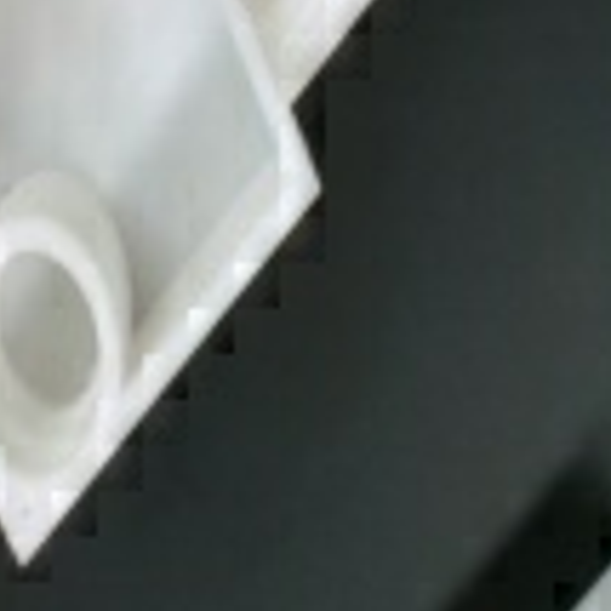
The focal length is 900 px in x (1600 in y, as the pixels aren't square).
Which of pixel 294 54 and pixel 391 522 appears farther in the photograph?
pixel 391 522

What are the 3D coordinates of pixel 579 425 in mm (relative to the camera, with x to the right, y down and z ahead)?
(62, 15, 209)

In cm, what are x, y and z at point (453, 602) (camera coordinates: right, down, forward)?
(3.5, 3.9, 21.3)

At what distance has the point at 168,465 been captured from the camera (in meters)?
0.200

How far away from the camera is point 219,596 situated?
8.12 inches

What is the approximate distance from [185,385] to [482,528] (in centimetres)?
7.1

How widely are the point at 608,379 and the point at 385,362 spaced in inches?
1.98

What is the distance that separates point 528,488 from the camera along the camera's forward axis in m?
0.210

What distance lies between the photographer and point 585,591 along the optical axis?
21.5 cm

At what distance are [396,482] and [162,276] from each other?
59 mm

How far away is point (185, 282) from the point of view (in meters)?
0.182

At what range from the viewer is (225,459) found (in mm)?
201

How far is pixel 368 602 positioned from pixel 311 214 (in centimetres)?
5.4

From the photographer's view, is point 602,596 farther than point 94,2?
Yes

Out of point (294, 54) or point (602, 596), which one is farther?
point (602, 596)

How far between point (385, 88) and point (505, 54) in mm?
25

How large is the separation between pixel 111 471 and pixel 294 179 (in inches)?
2.51

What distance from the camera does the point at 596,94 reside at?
19.7 cm

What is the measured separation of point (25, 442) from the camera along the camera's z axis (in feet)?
0.573

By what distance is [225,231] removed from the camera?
0.181 meters

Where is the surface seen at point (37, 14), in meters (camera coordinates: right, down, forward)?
(-0.055, -0.033, 0.182)
